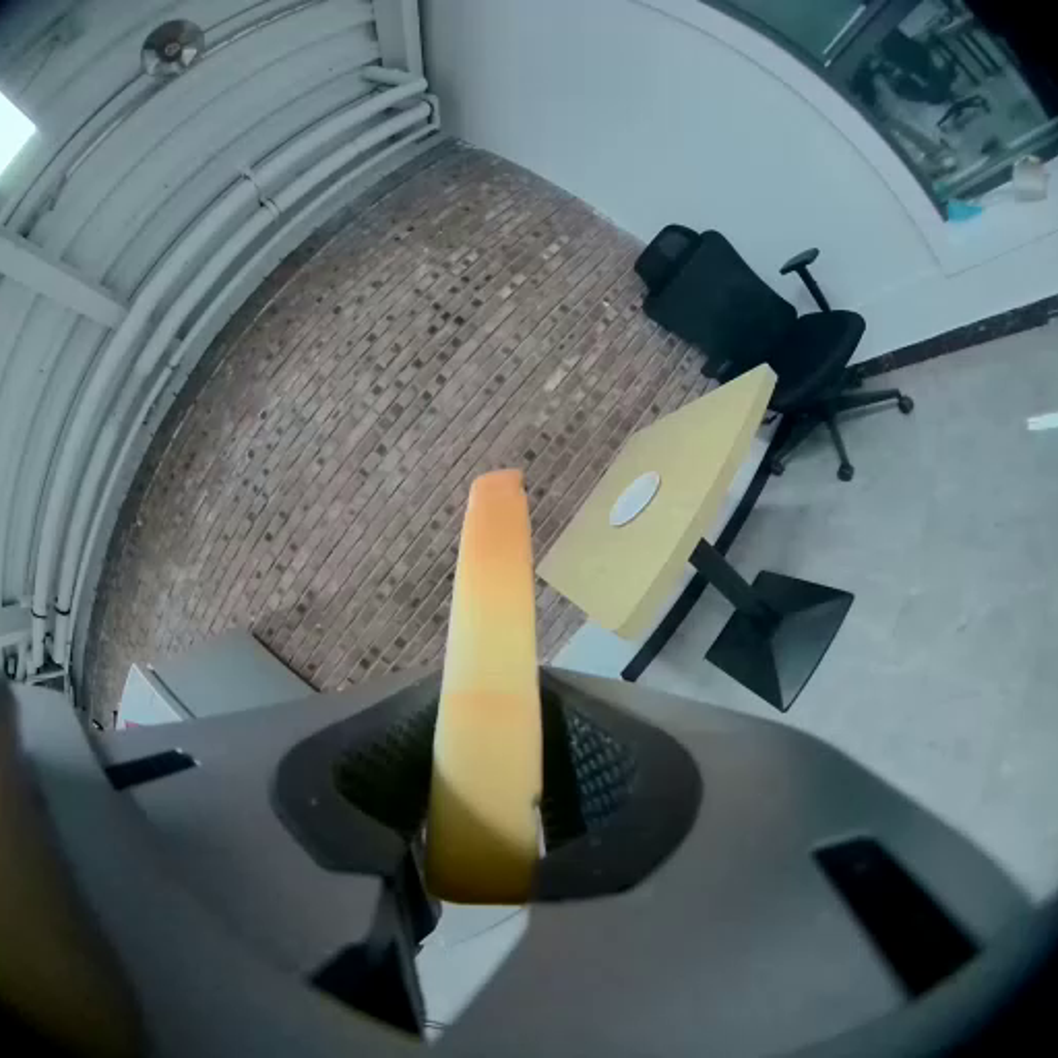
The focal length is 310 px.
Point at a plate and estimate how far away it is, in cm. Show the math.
Pixel: (639, 494)
Endpoints: (610, 523), (658, 475)
Size in the image = √((658 − 610)² + (523 − 475)²) = 68 px
Real size ≈ 16.3 cm
Distance = focal length × real size ÷ size in the image = 310 × 16.3 ÷ 68 = 74.3 cm
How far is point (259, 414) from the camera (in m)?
1.223
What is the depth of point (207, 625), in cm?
124.3
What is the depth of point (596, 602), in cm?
58.0
